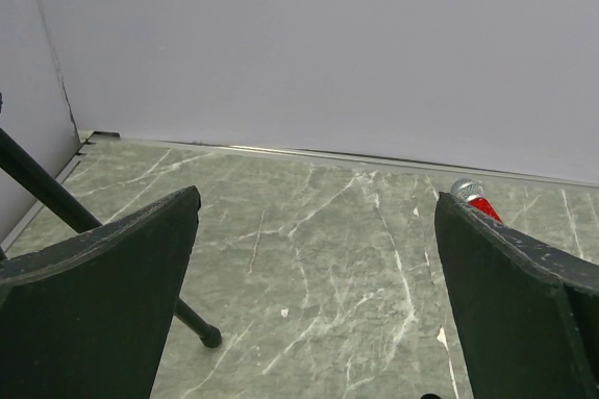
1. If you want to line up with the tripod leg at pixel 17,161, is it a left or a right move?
left
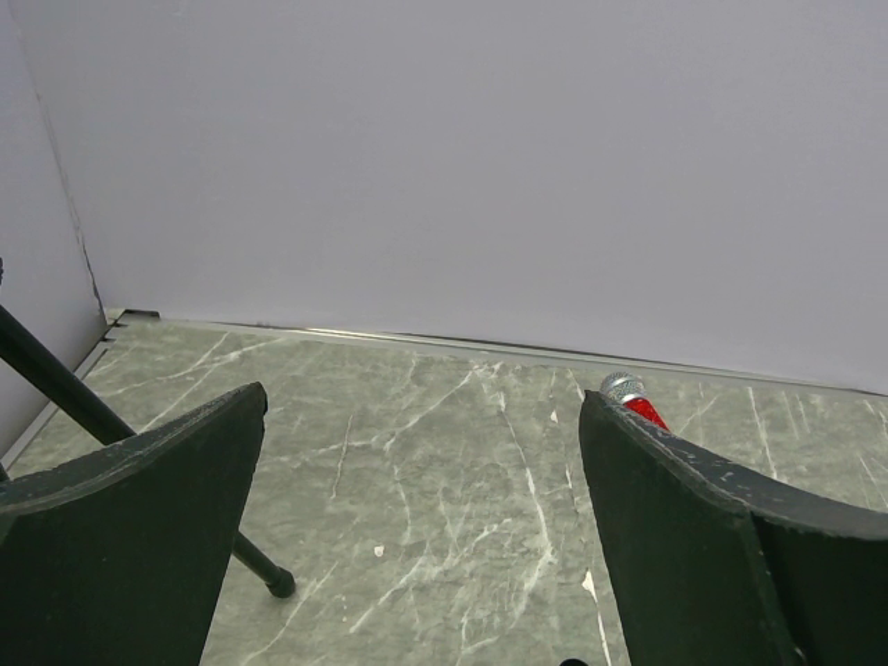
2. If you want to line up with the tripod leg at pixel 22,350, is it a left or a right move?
left
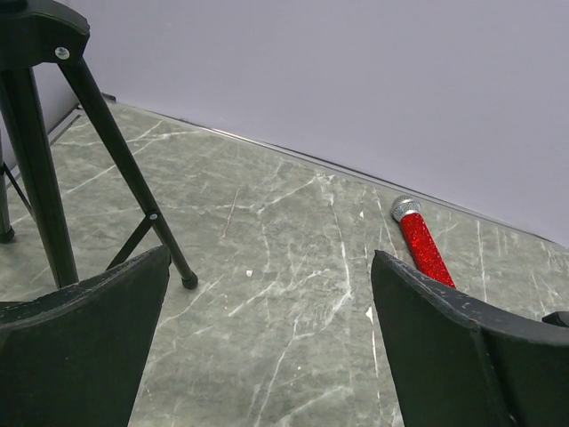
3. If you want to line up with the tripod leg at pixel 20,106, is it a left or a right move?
left
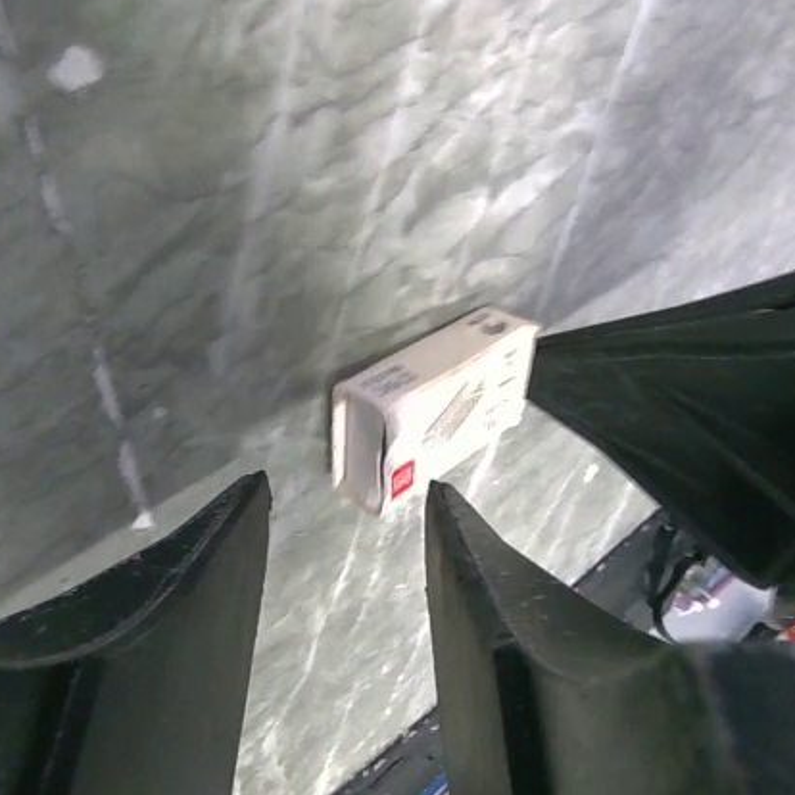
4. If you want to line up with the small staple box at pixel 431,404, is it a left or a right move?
right
